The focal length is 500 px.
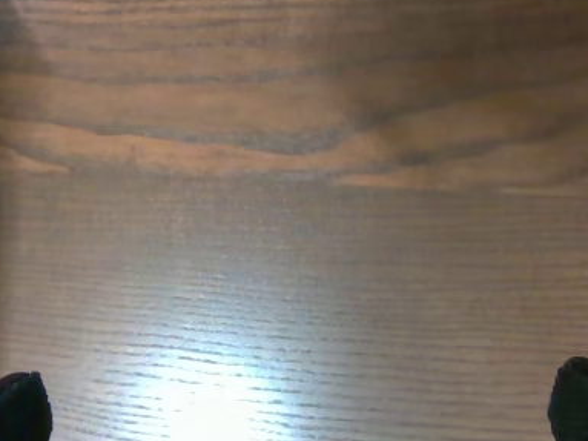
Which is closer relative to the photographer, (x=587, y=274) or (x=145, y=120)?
(x=587, y=274)

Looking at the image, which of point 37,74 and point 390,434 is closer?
point 390,434

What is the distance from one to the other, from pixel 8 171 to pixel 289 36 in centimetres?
16.5

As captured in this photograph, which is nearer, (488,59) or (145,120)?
(488,59)

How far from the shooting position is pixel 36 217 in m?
0.262

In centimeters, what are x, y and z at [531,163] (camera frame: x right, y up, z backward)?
(10.6, 2.5, -22.4)

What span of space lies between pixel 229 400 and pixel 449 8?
0.214m

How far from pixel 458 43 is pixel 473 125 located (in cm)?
3.8

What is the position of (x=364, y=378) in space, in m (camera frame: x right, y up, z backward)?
(0.034, -0.075, -0.237)

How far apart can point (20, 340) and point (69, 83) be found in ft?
0.457

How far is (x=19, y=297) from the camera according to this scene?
264 millimetres

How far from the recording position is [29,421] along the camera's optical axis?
0.089 metres

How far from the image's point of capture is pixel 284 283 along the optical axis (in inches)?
9.52

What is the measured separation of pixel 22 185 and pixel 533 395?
0.274 metres

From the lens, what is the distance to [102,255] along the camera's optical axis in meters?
0.256

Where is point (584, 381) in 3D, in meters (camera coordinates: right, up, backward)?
(0.050, -0.028, -0.085)

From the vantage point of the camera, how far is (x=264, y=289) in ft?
0.799

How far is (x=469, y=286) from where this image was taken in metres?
0.229

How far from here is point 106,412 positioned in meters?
0.257

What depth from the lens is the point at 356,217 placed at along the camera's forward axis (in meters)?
0.236

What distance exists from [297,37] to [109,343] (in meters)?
0.181
